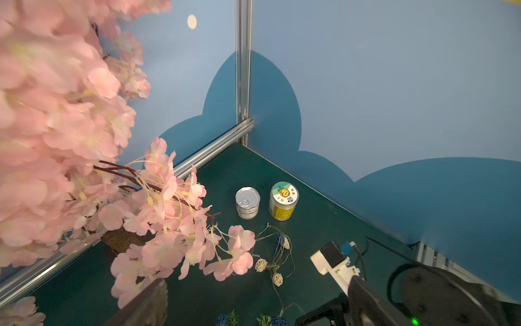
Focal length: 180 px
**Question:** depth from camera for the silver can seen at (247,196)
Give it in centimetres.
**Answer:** ~54.6 centimetres

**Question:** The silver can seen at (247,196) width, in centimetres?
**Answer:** ~6.9 centimetres

